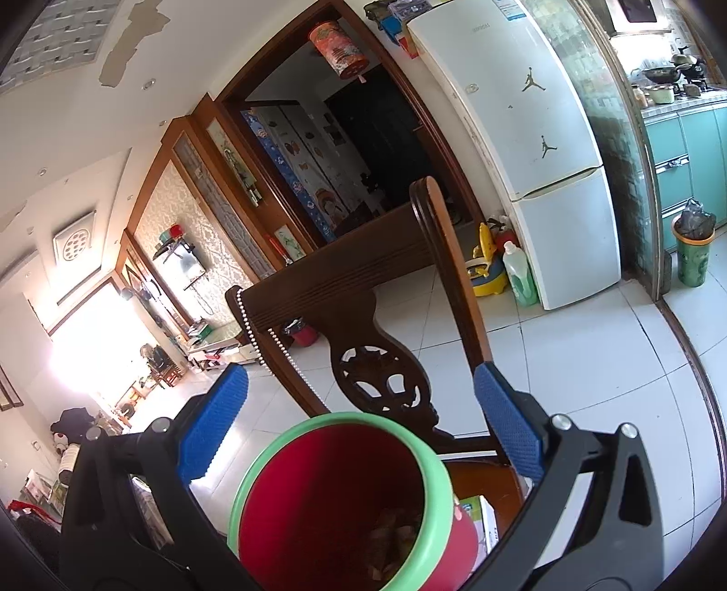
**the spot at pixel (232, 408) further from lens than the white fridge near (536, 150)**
no

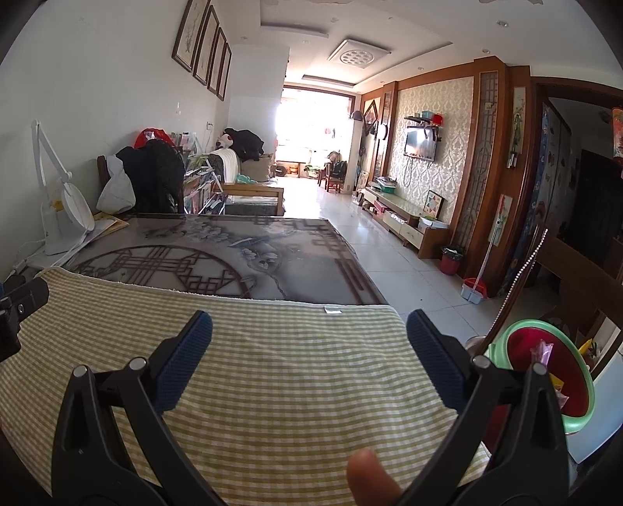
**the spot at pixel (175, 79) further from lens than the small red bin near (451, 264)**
no

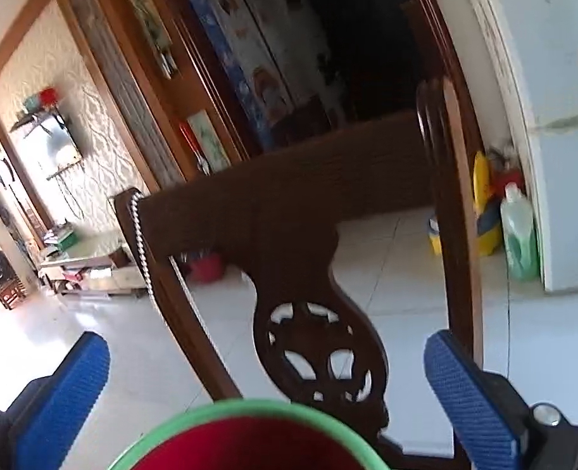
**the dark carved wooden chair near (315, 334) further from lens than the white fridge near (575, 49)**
no

